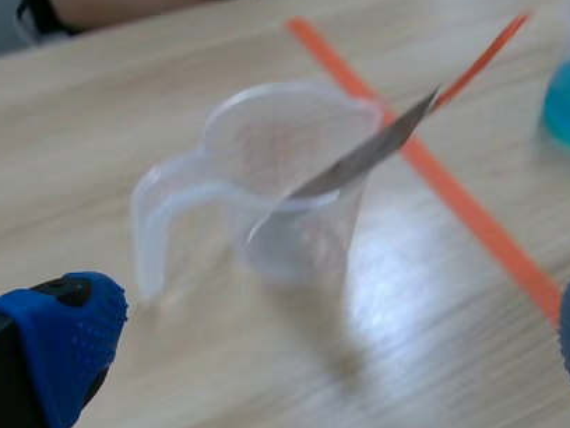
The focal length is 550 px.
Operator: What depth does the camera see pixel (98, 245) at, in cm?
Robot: Roughly 35.7 cm.
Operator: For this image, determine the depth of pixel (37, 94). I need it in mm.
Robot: 467 mm.
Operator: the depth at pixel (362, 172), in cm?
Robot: 27.2 cm from the camera.
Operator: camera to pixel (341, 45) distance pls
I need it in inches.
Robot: Maybe 20.0 in.
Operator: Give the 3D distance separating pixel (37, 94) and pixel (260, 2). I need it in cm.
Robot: approx 23.1 cm
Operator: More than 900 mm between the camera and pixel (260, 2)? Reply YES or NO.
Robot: NO
